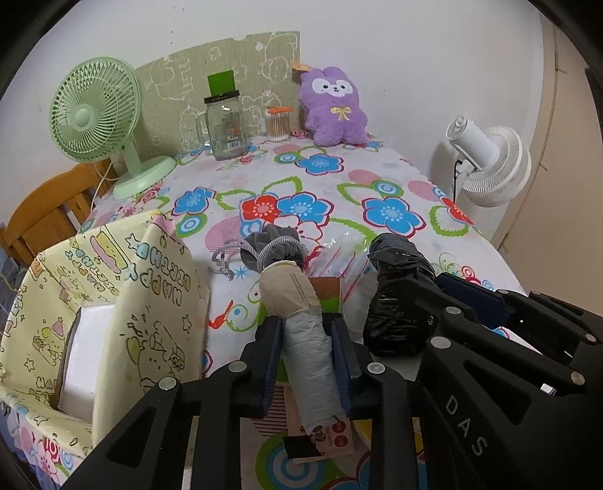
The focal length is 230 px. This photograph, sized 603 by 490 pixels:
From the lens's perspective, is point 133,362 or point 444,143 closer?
point 133,362

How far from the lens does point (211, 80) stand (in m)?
0.31

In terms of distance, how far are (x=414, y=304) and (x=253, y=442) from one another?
0.14m

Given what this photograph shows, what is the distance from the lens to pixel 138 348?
8.2 cm

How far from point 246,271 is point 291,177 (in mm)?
191

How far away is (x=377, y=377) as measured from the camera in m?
0.07

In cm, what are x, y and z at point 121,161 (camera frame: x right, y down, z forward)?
(-51.8, -29.1, 45.8)

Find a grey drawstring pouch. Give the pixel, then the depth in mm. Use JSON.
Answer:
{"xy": [275, 248], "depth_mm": 187}

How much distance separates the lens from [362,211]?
0.28 metres

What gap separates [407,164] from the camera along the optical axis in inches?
14.85

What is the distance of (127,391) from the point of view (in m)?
0.07

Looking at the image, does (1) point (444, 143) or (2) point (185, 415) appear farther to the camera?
(1) point (444, 143)

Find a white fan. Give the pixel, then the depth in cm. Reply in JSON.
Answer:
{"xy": [486, 166], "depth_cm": 46.8}

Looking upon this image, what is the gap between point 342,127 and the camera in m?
0.41

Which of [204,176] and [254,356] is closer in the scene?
[254,356]

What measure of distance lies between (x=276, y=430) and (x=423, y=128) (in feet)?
2.62

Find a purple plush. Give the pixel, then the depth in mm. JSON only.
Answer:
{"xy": [335, 105], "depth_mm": 393}

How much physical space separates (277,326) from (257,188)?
0.27m

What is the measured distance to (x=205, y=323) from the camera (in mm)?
183

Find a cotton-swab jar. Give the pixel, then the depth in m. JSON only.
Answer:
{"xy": [279, 124], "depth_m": 0.446}

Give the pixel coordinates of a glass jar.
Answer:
(226,124)

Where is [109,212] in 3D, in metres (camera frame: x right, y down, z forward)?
(-0.399, -0.104, 0.342)

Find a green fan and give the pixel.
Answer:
[98, 120]
